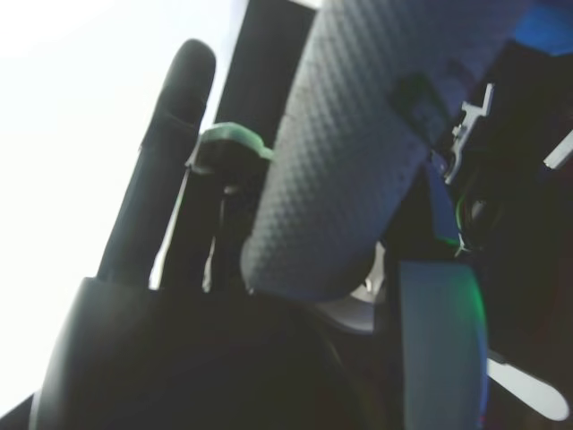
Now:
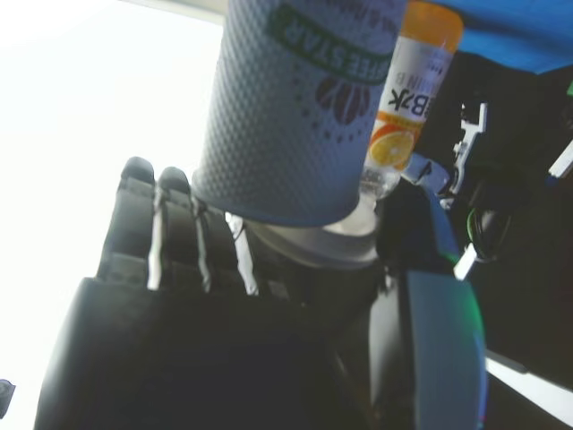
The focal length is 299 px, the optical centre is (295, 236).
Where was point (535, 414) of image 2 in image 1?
[513, 404]
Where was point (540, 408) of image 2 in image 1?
[518, 398]
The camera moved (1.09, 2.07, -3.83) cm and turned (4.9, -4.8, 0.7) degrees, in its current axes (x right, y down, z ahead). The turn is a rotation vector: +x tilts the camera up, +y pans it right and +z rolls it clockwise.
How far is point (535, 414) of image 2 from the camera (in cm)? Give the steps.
Same point in image 1: (513, 404)
Lens distortion: too large to triangulate
Estimated depth ≈ 40.0 cm
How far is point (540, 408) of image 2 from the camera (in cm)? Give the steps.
Same point in image 1: (518, 398)
Lens distortion: too large to triangulate
Estimated depth ≈ 40.1 cm
